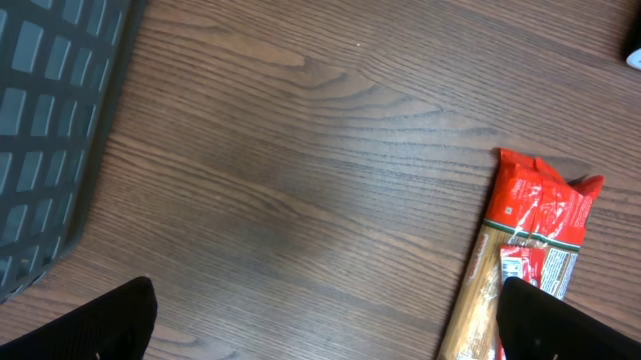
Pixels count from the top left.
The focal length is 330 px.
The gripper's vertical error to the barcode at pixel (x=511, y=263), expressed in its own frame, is 10.8cm down.
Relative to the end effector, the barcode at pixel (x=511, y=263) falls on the right.
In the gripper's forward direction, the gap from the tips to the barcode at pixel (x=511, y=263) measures 14.1cm.
